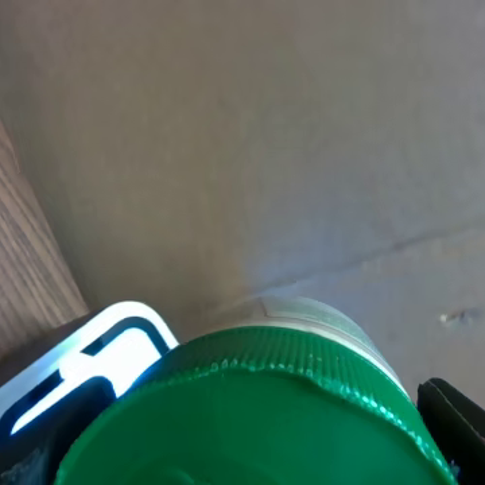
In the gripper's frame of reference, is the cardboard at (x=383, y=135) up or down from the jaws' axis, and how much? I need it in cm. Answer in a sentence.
Offset is 2.8 cm up.
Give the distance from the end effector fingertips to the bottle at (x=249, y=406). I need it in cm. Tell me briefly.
3.3 cm from the fingertips.
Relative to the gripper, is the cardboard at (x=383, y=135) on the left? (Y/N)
N
